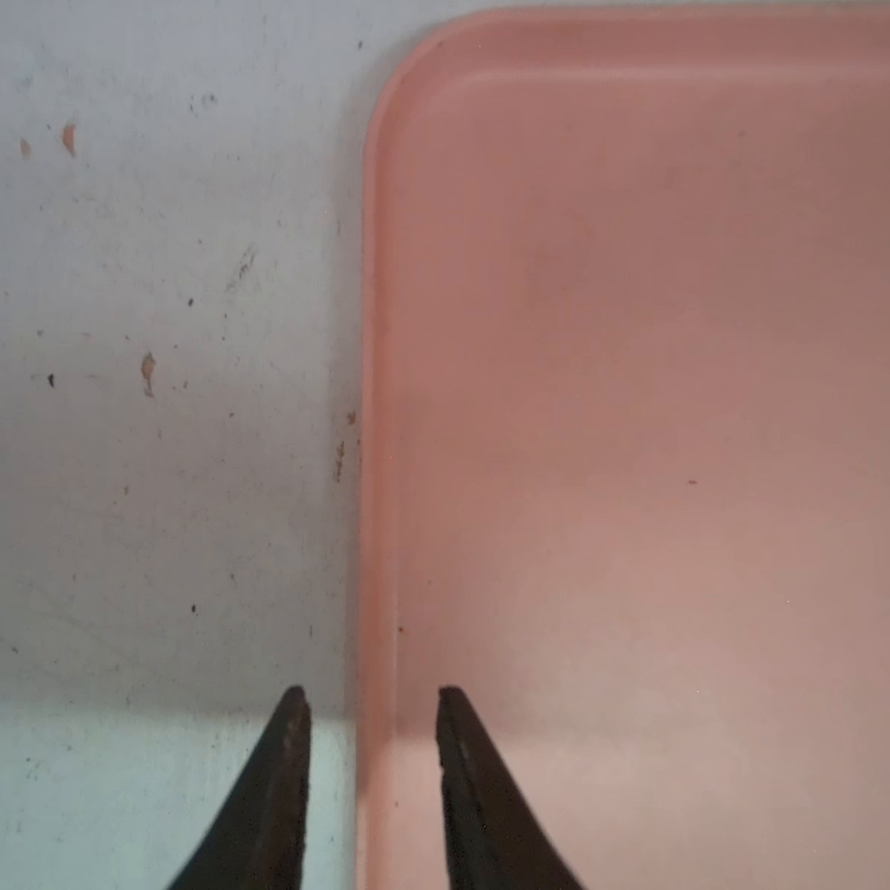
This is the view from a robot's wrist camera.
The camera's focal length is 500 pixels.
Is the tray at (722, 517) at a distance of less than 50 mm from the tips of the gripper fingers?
Nope

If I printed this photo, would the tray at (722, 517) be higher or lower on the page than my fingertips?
Higher

